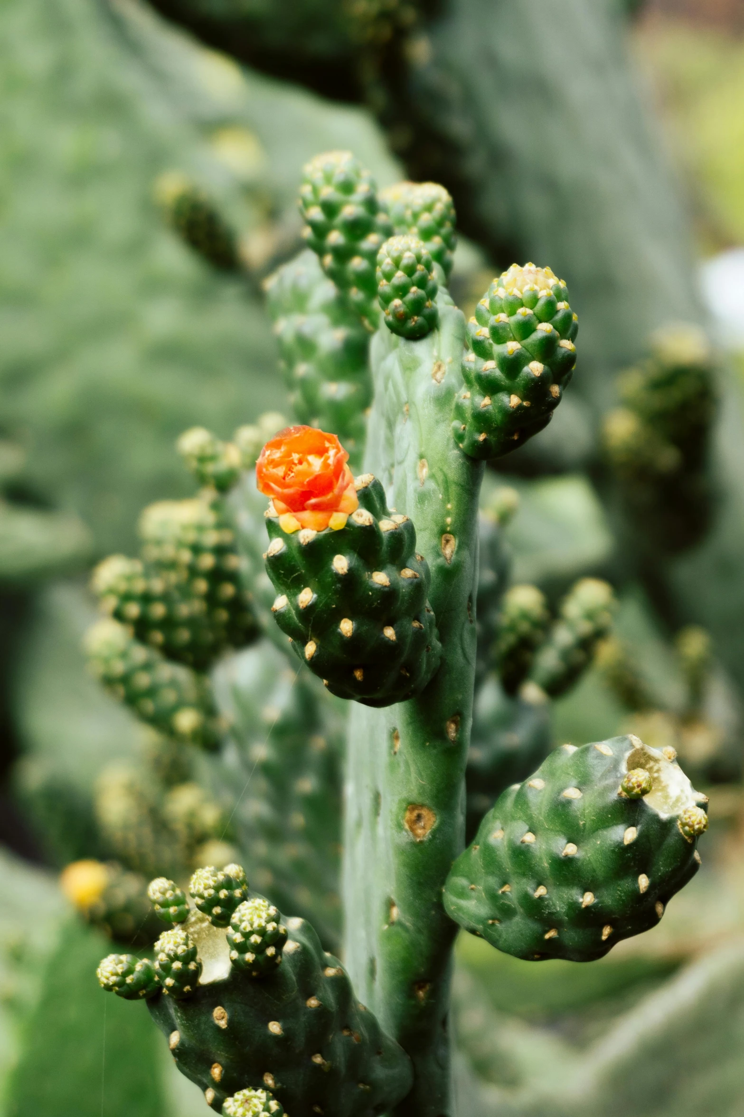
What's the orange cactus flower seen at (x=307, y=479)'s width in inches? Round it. Around 1 inch, I'd say.
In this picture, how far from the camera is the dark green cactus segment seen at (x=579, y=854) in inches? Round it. 14 inches or so.
